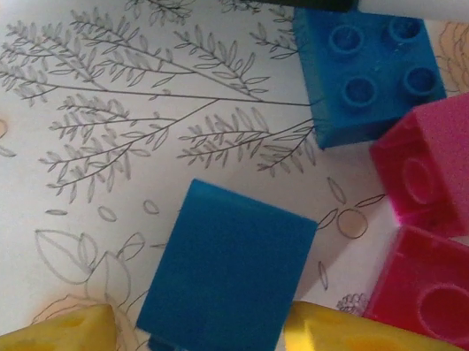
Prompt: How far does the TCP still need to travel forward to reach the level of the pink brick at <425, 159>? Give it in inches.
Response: 0.4

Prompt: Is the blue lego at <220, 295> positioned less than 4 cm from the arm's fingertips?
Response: yes

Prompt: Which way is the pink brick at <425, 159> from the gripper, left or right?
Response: right

